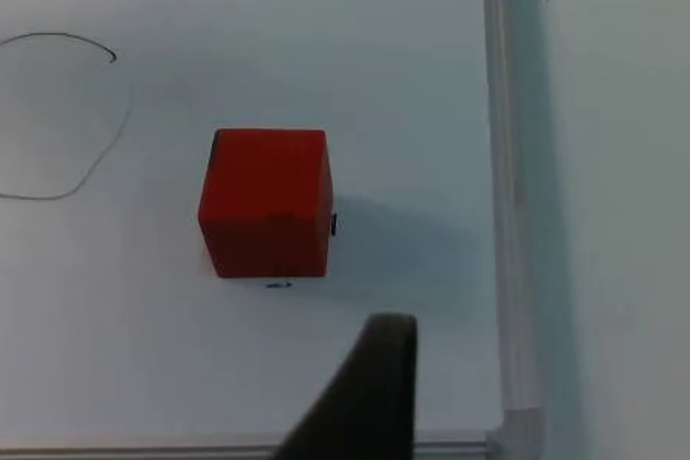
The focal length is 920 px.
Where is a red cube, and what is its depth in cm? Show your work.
Location: (265, 202)
Edges: (266, 129), (266, 277)
Size in pixels = 277 - 129 = 148 px
Physical size ≈ 6.8 cm
Distance = focal length · physical size / size in pixels = 920 · 6.8 / 148 = 42.3 cm
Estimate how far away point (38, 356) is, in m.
0.403
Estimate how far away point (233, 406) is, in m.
0.388
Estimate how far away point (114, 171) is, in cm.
46.7
